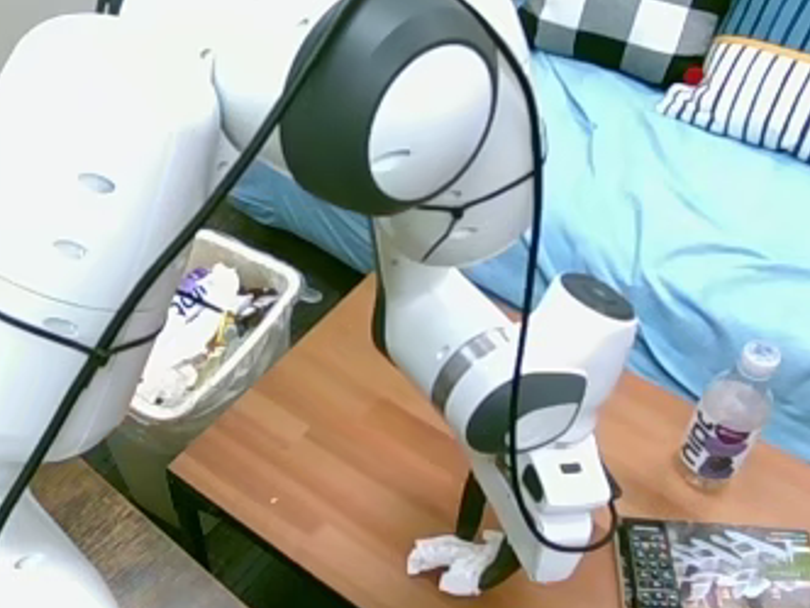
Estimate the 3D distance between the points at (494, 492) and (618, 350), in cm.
21.1
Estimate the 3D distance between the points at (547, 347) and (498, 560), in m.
0.271
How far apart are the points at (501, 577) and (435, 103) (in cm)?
64.9
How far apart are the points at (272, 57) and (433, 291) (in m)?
0.409
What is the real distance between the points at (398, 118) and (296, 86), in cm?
4.4
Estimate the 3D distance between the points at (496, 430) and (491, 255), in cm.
19.4
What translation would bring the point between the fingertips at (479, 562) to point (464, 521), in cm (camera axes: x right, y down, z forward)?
-1.4, -4.1, 0.7
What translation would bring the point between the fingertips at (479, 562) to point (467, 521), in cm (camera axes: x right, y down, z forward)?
-1.2, -4.2, 0.2
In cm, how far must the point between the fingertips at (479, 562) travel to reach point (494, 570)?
5.4
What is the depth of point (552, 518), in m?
0.800
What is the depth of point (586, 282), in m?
0.770
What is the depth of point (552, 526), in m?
0.798
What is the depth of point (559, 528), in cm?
80.0
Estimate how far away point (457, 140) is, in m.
0.389
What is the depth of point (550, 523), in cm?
79.8
